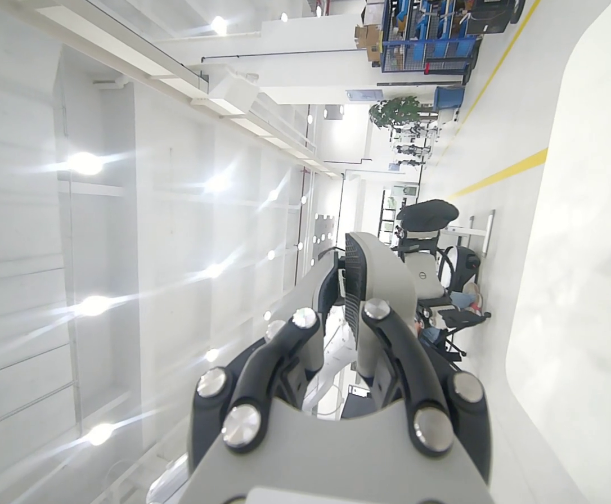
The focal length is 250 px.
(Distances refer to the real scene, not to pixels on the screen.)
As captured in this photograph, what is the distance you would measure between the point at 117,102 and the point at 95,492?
19.296ft

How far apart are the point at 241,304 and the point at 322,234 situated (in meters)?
3.243

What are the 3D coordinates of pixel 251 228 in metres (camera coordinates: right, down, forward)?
(-1.222, -0.576, 6.225)

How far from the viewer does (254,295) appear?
643.0 centimetres

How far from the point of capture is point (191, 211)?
4959 mm

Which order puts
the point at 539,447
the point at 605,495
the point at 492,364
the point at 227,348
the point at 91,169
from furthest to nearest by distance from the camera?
1. the point at 227,348
2. the point at 91,169
3. the point at 492,364
4. the point at 539,447
5. the point at 605,495

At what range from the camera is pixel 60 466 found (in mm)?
3926

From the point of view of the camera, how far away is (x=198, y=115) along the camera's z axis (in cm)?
500.9

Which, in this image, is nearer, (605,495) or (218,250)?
(605,495)

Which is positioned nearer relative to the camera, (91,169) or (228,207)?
(91,169)

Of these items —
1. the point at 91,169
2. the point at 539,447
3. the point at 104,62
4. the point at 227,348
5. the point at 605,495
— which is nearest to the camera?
the point at 605,495

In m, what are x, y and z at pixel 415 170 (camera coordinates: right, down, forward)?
(3.148, -2.329, 6.702)

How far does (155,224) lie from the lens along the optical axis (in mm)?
4471

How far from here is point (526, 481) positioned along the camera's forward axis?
1282 millimetres

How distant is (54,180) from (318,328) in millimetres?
5119

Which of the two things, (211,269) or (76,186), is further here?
(211,269)

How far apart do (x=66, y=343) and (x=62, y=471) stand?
1715 millimetres

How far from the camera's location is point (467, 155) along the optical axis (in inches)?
132.78

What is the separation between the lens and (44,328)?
385.1 centimetres

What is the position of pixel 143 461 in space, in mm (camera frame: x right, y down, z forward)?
(-2725, 3599, 4798)

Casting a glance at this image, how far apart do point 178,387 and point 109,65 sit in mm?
5173

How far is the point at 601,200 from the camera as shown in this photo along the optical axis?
0.824 feet

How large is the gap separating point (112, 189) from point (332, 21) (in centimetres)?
464.5
